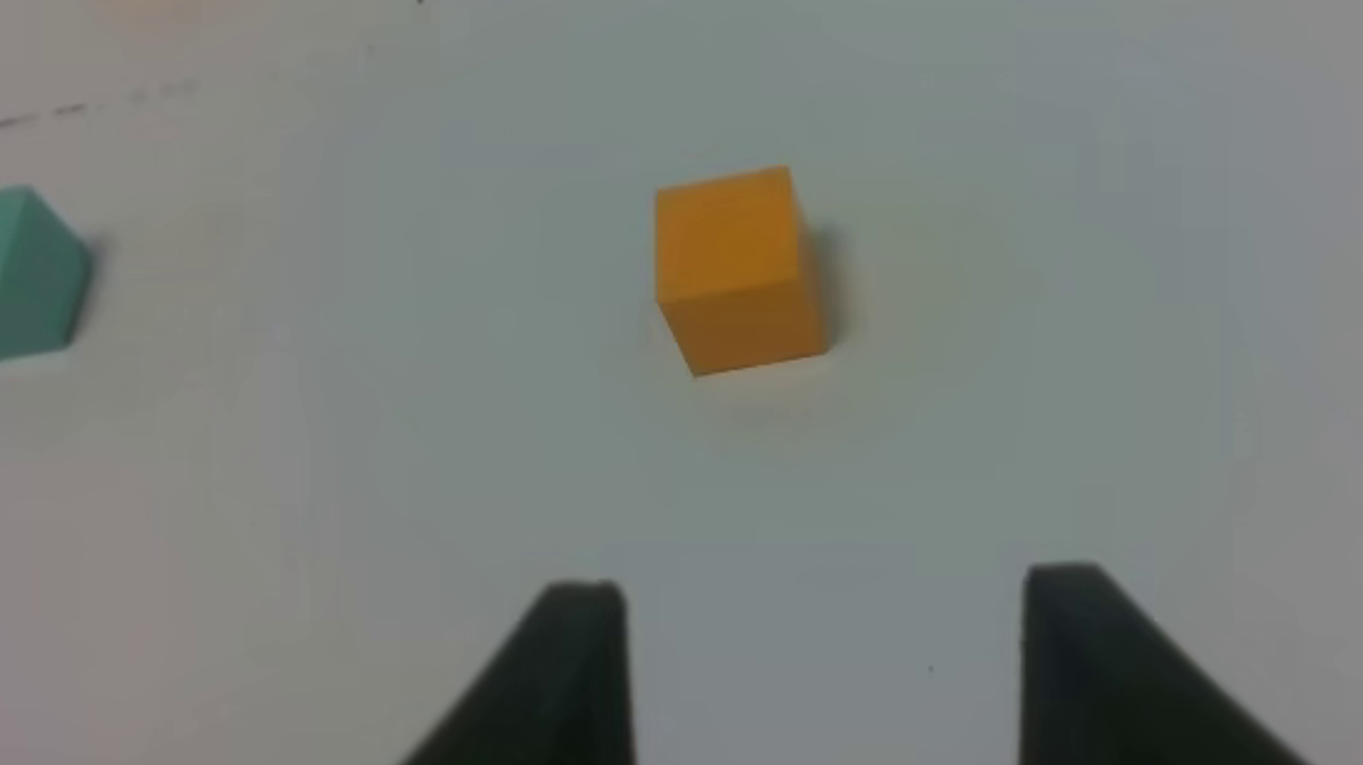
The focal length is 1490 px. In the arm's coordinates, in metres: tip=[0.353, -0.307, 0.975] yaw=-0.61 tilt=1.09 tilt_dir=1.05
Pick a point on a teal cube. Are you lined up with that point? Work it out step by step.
Teal cube: pixel (13, 271)
Where the gripper would land if lowered straight down: below the image
Gap right in the image ≈ -0.281 m
Gap up in the image ≈ 0.260 m
Image right, in the arm's axes = (cos(yaw), sin(yaw)) = (cos(-0.61), sin(-0.61)) = (0.820, -0.573)
Image up, in the arm's axes = (-sin(yaw), cos(yaw)) = (0.573, 0.820)
Move = gap right * image right + gap up * image up = -0.281 * (0.820, -0.573) + 0.260 * (0.573, 0.820) = (-0.081, 0.374) m
Goal = tip + move = (0.353, -0.307) + (-0.081, 0.374) = (0.272, 0.067) m
Length of the move = sqrt((-0.081)^2 + 0.374^2) = 0.383 m
Lined up (within 0.02 m)? 0.383 >= 0.02, so no
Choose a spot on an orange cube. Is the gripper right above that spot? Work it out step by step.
Orange cube: pixel (738, 271)
Where the gripper would land if lowered straight down: below the image
Gap right in the image ≈ -0.041 m
Gap up in the image ≈ 0.209 m
Image right, in the arm's axes = (cos(yaw), sin(yaw)) = (cos(-0.61), sin(-0.61)) = (0.820, -0.573)
Image up, in the arm's axes = (-sin(yaw), cos(yaw)) = (0.573, 0.820)
Move = gap right * image right + gap up * image up = -0.041 * (0.820, -0.573) + 0.209 * (0.573, 0.820) = (0.086, 0.195) m
Goal = tip + move = (0.353, -0.307) + (0.086, 0.195) = (0.439, -0.112) m
Length of the move = sqrt(0.086^2 + 0.195^2) = 0.213 m
Lined up (within 0.02 m)? 0.213 >= 0.02, so no
